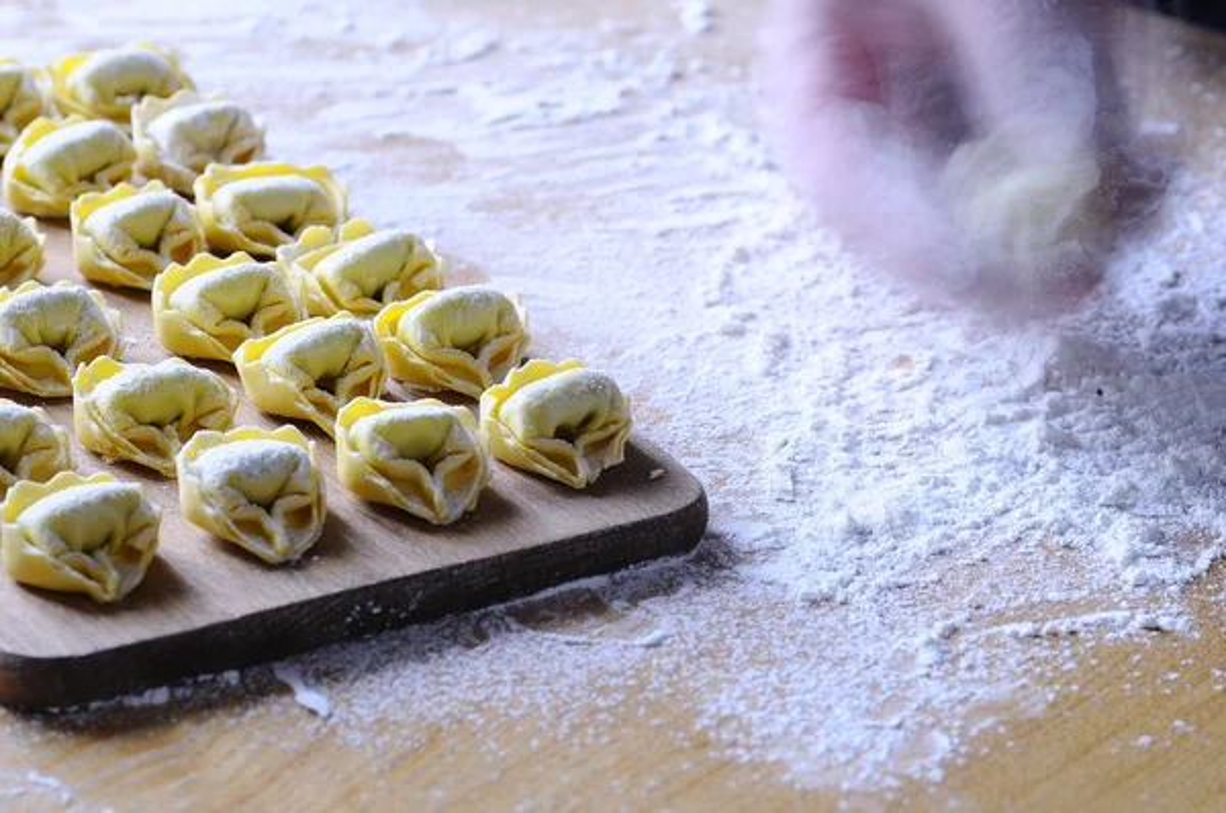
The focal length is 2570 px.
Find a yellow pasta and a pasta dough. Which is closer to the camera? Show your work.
Yellow pasta: at (358, 268), depth ≈ 64.9 cm
Pasta dough: at (148, 409), depth ≈ 58.6 cm
Depths: 58.6 < 64.9
Answer: pasta dough
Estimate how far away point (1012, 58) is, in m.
0.640
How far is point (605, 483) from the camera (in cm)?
59.0
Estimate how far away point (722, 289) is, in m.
0.706
